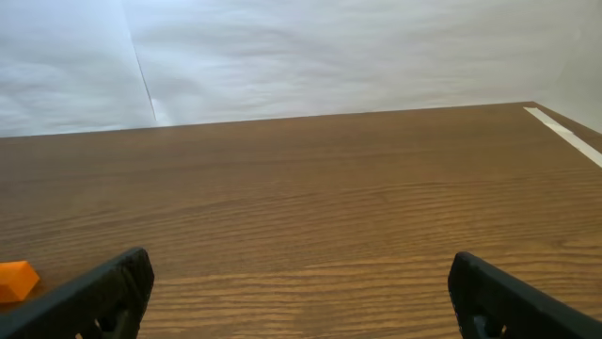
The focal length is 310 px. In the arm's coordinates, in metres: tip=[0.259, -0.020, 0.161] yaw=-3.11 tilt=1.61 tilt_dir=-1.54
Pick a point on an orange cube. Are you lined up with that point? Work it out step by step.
Orange cube: pixel (17, 281)
Going straight down, the gripper lands: below the image
Offset right in the image ≈ -0.277 m
Offset up in the image ≈ 0.102 m
Image right, in the arm's axes = (cos(yaw), sin(yaw)) = (cos(-3.11), sin(-3.11)) = (-1.000, -0.032)
Image up, in the arm's axes = (-sin(yaw), cos(yaw)) = (0.032, -1.000)
Move = offset right × image right + offset up × image up = -0.277 × (-1.000, -0.032) + 0.102 × (0.032, -1.000) = (0.280, -0.093) m
Target = tip + move = (0.259, -0.020) + (0.280, -0.093) = (0.539, -0.113) m
Length of the move = √(0.280² + (-0.093)²) = 0.295 m
Lined up (within 0.02 m)? 0.295 ≥ 0.02, so no
